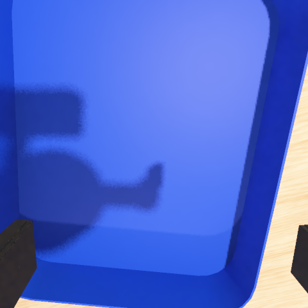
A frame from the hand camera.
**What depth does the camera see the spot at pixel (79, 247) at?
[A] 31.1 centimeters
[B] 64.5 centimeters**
[A]

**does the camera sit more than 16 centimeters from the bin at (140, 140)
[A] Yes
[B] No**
[A]

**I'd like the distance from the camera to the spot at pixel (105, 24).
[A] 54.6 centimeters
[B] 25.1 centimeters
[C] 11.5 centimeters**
[B]

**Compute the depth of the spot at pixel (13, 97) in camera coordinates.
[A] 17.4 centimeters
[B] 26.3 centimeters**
[B]

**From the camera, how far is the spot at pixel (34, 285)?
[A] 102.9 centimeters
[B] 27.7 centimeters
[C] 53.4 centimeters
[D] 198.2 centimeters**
[B]

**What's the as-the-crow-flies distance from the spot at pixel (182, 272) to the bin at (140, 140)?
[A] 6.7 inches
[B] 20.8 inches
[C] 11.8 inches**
[A]

